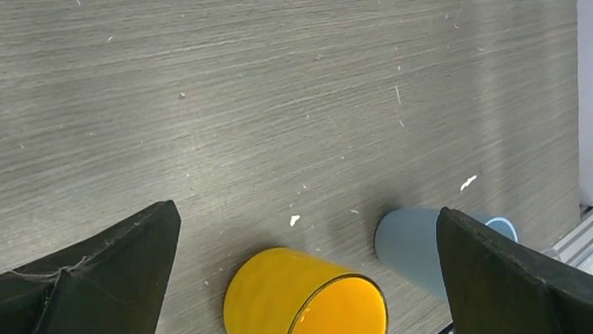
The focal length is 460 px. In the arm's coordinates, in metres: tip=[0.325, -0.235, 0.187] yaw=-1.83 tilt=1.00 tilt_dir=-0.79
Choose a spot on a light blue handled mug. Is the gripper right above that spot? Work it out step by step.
Light blue handled mug: at (406, 247)
Spot straight below the gripper: (137, 171)
Gap right in the picture ≈ 0.207 m
Gap up in the picture ≈ -0.071 m
Picture right, in the arm's axes = (cos(yaw), sin(yaw)) = (cos(-1.83), sin(-1.83)) = (-0.256, -0.967)
Picture up, in the arm's axes = (-sin(yaw), cos(yaw)) = (0.967, -0.256)
Move = gap right × picture right + gap up × picture up = 0.207 × (-0.256, -0.967) + (-0.071) × (0.967, -0.256) = (-0.122, -0.182) m
Target = tip + move = (0.325, -0.235) + (-0.122, -0.182) = (0.203, -0.417) m
Distance to move = √((-0.122)² + (-0.182)²) = 0.219 m
Lined up (within 0.02 m)? 0.219 ≥ 0.02, so no
